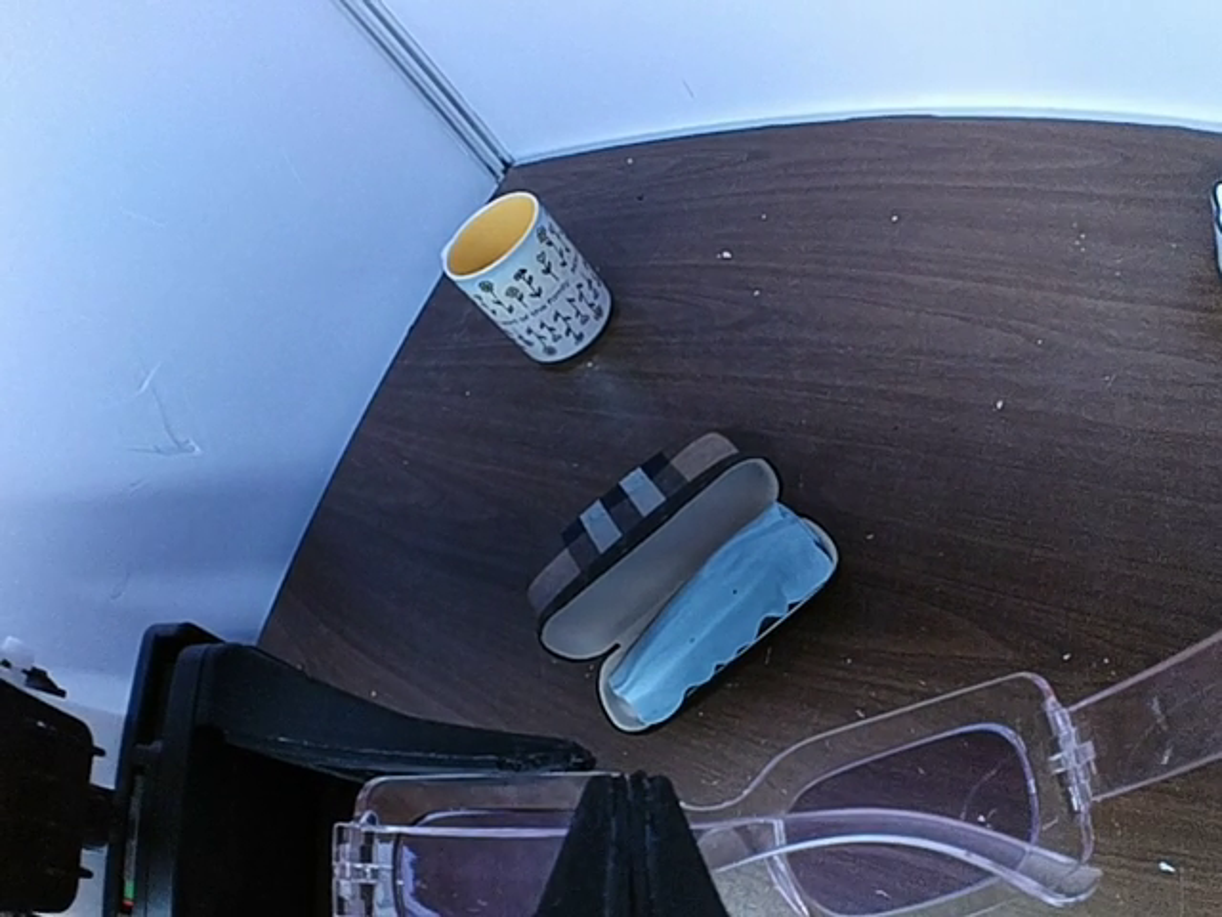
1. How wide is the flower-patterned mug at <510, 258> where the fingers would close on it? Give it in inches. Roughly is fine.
Looks like 3 in.
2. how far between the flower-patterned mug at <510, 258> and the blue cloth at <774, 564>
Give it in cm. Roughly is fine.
The distance is about 27 cm.
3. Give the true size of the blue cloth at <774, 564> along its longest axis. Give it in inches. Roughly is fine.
Somewhere around 6 in.
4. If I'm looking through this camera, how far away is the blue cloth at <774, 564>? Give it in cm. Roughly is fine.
About 34 cm from the camera.
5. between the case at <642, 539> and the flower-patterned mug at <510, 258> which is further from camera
The flower-patterned mug sits farther back.
